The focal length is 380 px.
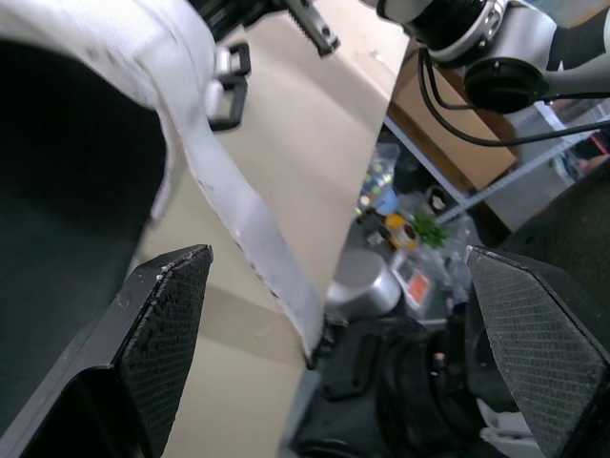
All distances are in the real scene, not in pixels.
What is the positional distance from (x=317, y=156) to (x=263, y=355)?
0.158 meters

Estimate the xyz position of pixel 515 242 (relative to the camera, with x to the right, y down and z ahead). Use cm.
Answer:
(13.8, 0.8, 24.6)

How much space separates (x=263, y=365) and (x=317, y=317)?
0.153 feet

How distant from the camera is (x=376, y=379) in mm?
314

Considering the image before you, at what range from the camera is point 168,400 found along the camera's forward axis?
72 mm

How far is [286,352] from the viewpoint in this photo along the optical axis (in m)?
0.193

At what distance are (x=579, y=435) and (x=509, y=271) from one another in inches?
1.29

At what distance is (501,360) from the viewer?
87 millimetres

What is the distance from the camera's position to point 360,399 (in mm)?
309

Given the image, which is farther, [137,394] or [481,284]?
[481,284]

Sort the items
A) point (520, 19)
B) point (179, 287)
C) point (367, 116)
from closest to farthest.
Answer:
point (179, 287), point (520, 19), point (367, 116)

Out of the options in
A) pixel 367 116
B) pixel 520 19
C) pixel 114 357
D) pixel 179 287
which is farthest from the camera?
pixel 367 116

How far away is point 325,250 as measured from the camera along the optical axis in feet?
0.821

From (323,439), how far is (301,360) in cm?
15.4

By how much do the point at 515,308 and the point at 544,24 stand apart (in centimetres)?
27.0

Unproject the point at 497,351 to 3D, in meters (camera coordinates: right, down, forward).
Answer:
(0.046, 0.029, 0.090)

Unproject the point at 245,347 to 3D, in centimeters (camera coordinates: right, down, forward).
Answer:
(-2.9, 5.6, 17.8)

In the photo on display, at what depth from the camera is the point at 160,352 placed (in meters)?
0.069

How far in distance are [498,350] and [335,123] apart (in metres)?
0.260

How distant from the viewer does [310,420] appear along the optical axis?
1.068 feet

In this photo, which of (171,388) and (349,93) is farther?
(349,93)

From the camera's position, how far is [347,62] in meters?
0.379

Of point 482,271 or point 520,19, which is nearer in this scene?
point 482,271
